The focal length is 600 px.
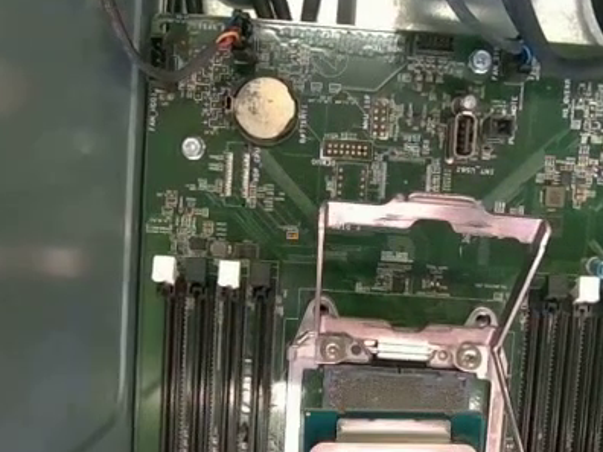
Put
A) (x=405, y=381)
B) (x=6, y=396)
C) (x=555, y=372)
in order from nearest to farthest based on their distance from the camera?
(x=6, y=396) → (x=405, y=381) → (x=555, y=372)

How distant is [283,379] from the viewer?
0.21 meters

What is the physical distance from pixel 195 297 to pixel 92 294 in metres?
0.03

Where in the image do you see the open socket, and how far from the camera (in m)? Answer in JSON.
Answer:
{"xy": [393, 388], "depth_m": 0.171}

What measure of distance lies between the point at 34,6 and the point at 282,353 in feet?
0.41

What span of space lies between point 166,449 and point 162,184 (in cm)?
9.2

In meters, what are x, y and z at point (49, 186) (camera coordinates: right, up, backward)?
(-0.060, 0.009, -0.152)

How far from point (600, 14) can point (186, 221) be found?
0.16 m

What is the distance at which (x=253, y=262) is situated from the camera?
7.77 inches

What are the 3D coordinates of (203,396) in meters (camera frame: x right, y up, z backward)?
(-0.034, -0.059, -0.210)

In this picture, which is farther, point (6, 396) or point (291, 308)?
point (291, 308)

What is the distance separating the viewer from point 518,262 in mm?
205

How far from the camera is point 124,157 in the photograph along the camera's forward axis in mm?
202

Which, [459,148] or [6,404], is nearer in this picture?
[6,404]

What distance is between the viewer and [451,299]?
206 mm

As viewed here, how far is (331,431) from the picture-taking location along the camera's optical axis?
146mm

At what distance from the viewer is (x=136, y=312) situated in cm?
21.3

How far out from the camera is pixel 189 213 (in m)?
0.21

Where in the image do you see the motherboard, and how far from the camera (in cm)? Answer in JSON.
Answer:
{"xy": [375, 120], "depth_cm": 20.8}
